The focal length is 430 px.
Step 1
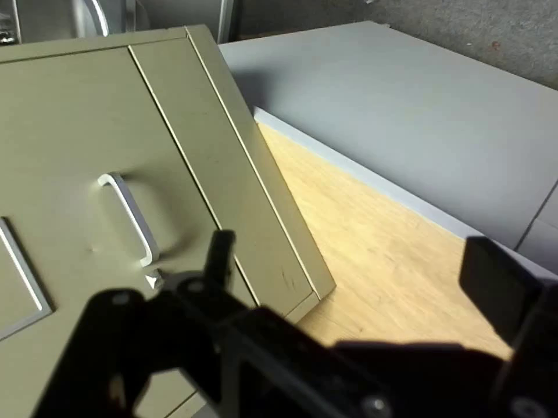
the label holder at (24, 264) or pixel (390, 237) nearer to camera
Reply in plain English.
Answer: The label holder at (24, 264), I think.
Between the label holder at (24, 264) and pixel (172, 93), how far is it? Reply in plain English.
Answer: The distance is about 243mm.
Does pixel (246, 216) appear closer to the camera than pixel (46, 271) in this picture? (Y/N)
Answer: N
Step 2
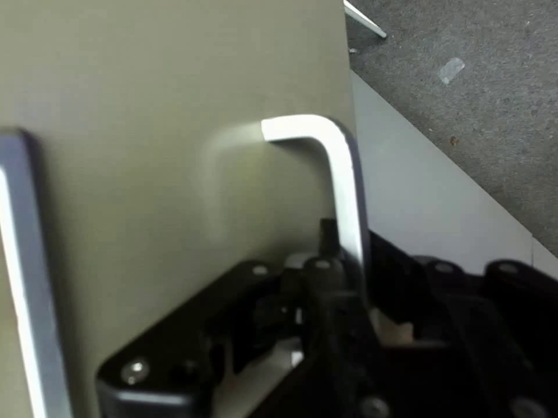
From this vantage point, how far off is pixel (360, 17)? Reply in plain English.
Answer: Looks like 1213mm.
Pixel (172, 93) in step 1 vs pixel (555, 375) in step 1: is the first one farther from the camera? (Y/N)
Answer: Y
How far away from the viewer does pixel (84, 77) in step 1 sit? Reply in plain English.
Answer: The camera is 415mm from pixel (84, 77) in step 1.
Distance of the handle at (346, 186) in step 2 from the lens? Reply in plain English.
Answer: The handle at (346, 186) in step 2 sits about 154mm away.
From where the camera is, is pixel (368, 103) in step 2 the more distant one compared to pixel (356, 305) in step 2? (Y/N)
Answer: Y
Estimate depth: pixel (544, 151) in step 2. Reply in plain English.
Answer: 1073mm or so.
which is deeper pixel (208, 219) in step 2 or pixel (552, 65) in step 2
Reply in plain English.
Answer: Pixel (552, 65) in step 2 is farther.
